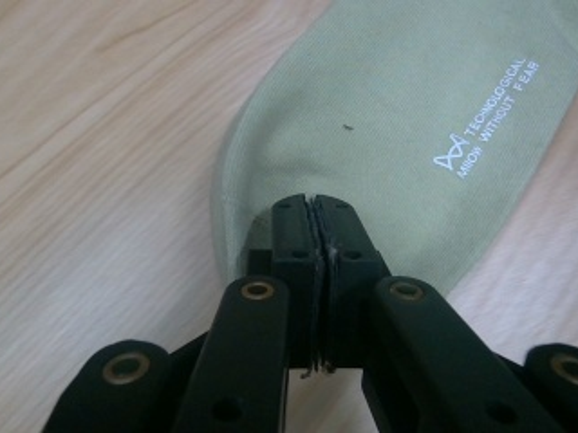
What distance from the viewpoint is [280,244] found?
0.081 meters

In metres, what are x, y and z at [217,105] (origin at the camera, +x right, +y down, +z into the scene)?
(-0.024, -0.036, 0.128)

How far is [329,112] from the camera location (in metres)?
0.108

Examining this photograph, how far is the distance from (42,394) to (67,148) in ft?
0.244

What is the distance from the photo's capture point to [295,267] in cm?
7.6

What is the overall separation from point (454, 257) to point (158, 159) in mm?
91

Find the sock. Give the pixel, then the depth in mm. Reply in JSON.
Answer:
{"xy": [378, 109], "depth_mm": 108}

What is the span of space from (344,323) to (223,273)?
0.043 m

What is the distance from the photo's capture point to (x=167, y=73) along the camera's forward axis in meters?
0.131

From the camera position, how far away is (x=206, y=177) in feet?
0.398

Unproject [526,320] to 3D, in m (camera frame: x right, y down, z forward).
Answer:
(0.066, 0.029, 0.111)

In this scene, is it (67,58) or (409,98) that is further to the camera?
(67,58)

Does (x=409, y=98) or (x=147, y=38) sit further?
(x=147, y=38)

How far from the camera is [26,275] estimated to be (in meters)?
0.114

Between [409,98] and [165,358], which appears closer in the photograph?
[165,358]

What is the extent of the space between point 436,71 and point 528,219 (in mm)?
52

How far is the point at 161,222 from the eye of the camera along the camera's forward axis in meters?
0.118

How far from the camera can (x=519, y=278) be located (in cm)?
11.4
